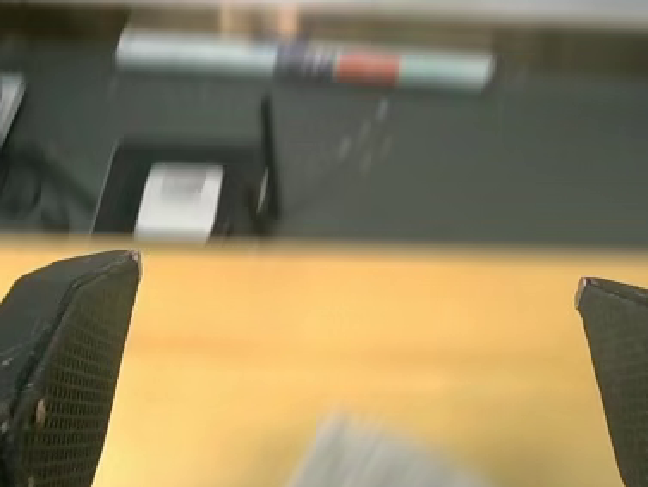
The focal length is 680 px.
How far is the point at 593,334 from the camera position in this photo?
0.098 meters

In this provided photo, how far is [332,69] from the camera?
40.93 inches

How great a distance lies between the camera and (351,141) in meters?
0.994

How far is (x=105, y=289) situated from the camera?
0.087 metres

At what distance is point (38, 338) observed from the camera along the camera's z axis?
68 mm

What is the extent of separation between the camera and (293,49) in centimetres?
104.6

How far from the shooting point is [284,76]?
106.7cm

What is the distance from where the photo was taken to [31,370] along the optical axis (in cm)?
6.4

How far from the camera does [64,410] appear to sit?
0.070 meters
